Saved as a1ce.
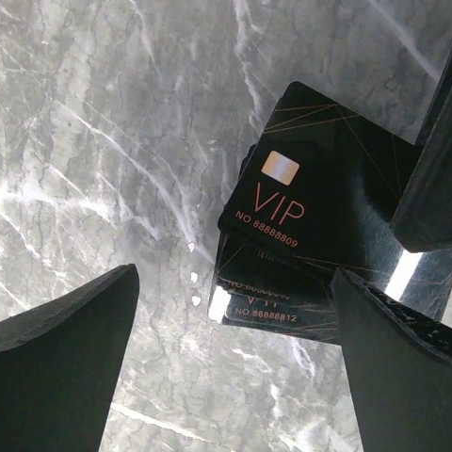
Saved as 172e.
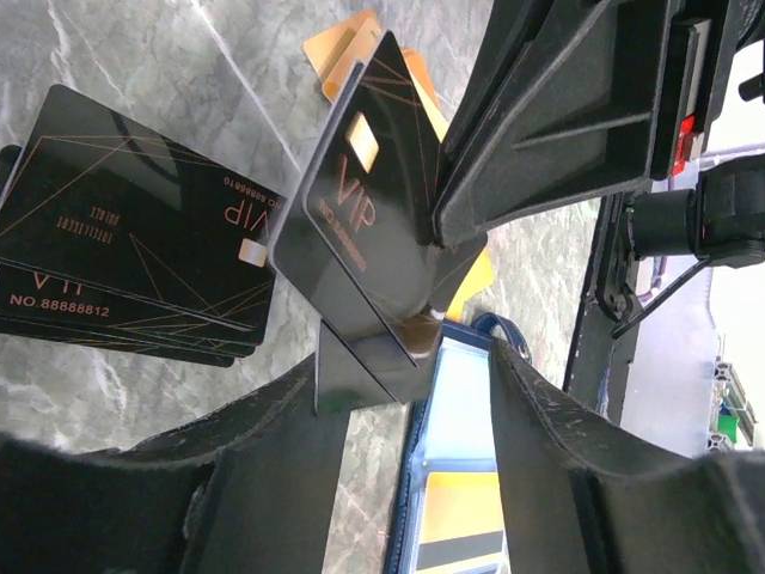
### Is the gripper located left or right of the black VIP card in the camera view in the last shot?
right

